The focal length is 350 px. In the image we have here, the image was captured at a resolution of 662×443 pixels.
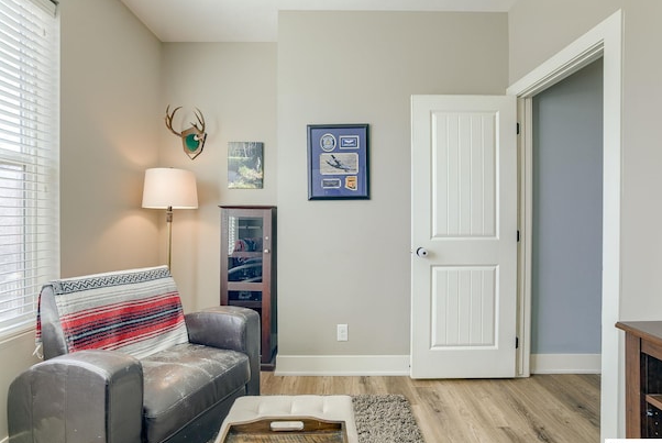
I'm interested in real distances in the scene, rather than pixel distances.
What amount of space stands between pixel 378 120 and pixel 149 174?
177cm

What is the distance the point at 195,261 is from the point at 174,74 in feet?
5.36

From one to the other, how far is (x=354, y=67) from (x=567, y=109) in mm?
1602

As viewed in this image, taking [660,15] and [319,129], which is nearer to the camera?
[660,15]

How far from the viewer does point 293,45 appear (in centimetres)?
263

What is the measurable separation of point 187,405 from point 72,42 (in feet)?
6.85

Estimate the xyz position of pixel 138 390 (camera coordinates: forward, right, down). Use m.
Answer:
(1.35, -0.74, 0.65)

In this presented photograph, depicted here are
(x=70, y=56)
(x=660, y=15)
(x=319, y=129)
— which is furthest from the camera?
(x=319, y=129)

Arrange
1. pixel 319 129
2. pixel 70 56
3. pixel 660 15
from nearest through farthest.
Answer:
pixel 660 15 → pixel 70 56 → pixel 319 129

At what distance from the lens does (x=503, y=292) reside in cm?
250

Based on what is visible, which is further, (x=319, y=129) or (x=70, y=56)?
(x=319, y=129)

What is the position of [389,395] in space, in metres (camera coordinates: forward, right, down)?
(2.29, 0.38, 1.13)

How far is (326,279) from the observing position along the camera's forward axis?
2657mm

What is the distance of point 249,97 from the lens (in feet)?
10.1

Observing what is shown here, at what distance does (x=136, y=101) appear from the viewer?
2722 mm

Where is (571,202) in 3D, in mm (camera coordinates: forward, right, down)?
(2611, 1780, -139)

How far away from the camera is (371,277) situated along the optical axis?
2.65 meters

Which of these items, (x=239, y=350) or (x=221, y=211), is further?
(x=221, y=211)

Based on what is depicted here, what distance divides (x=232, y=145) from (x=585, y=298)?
305cm

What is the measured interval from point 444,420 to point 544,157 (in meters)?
1.94

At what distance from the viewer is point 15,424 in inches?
57.5

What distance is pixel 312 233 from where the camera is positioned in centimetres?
266

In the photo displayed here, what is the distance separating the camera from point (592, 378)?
2.54 meters
